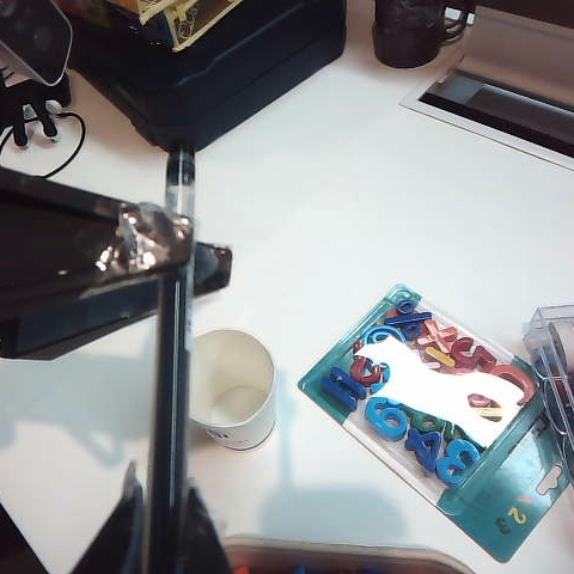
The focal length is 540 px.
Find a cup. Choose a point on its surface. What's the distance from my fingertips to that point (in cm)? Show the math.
Where the fingertips would meet: at (161, 497), depth ~ 9.6 cm
Cup: at (231, 365), depth ~ 41.6 cm
Ahead = object depth - fingertip depth = 41.6 - 9.6 = 32.0 cm
Right of the fingertips ~ 2.3 cm
Down from the fingertips ~ 2.4 cm
Straight-line distance = sqrt(ahead**2 + right**2 + down**2) = sqrt(32.0**2 + 2.3**2 + 2.4**2) = 32.2 cm
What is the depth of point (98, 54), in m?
0.624
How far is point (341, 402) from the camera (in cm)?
42.3
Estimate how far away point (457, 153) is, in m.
0.539
